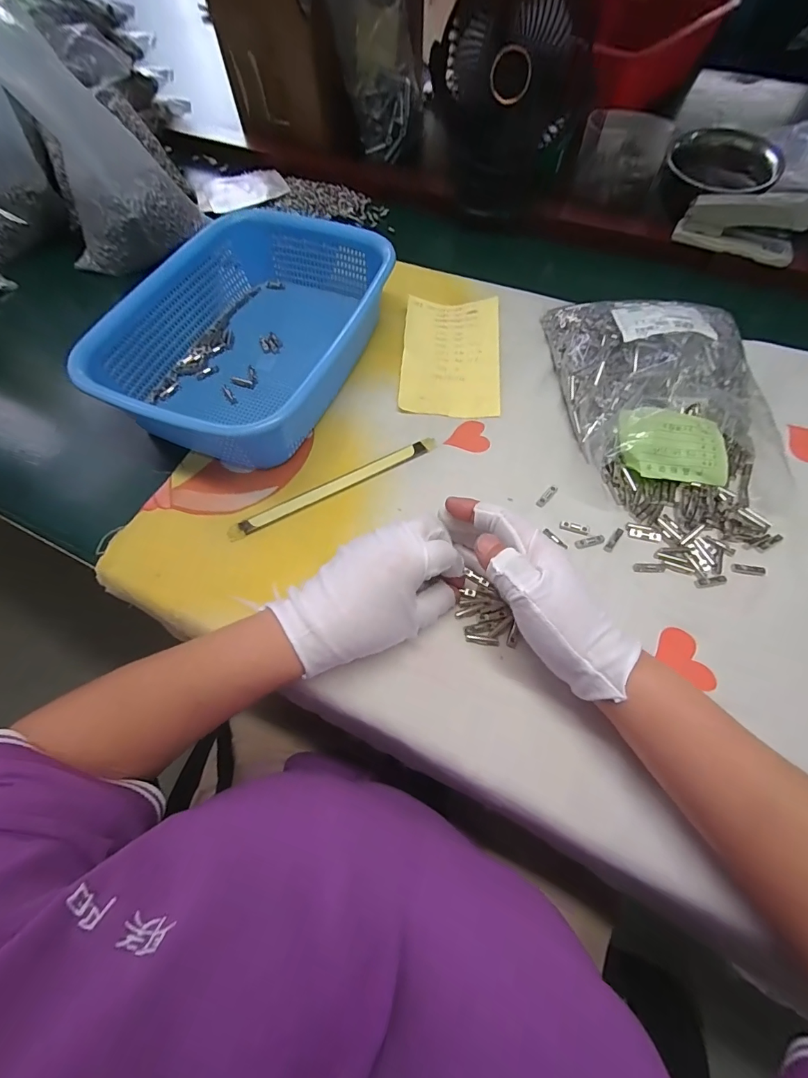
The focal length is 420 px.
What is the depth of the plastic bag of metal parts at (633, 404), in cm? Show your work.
Edge pixels: (544, 315), (786, 511)
Actual size ≈ 27.8 cm
Size in pixels = √((786 − 544)² + (511 − 315)²) = 311 px
Distance from the camera = focal length × actual size ÷ size in pixels = 420 × 27.8 ÷ 311 = 37.5 cm
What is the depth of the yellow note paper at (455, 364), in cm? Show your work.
Edge pixels: (449, 305), (449, 417)
Actual size ≈ 11.5 cm
Size in pixels = 417 − 305 = 112 px
Distance from the camera = focal length × actual size ÷ size in pixels = 420 × 11.5 ÷ 112 = 43.1 cm
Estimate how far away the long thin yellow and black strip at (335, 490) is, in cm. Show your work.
Edge pixels: (236, 532), (435, 442)
Actual size ≈ 19.1 cm
Size in pixels = √((435 − 236)² + (532 − 442)²) = 218 px
Distance from the camera = focal length × actual size ÷ size in pixels = 420 × 19.1 ÷ 218 = 36.8 cm
